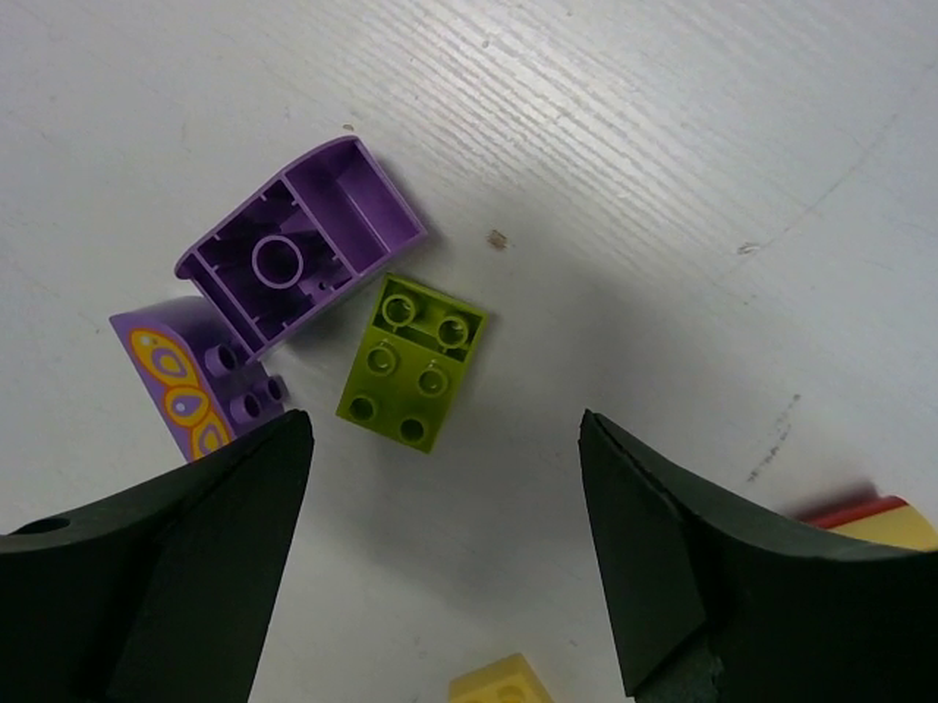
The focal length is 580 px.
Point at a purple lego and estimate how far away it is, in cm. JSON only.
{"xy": [327, 220], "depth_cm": 13.9}
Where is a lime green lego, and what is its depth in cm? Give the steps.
Pixel: (421, 336)
Edge pixels: (384, 434), (438, 293)
Span in the image = √((438 − 384)² + (434 − 293)²) = 151 px
Actual span ≈ 4.6 cm
Depth = focal length × actual span / span in the image = 580 × 4.6 / 151 = 17.7 cm
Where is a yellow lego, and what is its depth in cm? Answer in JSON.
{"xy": [509, 680], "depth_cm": 20.9}
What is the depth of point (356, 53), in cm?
16.5
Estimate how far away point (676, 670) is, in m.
0.084
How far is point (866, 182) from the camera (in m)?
0.160
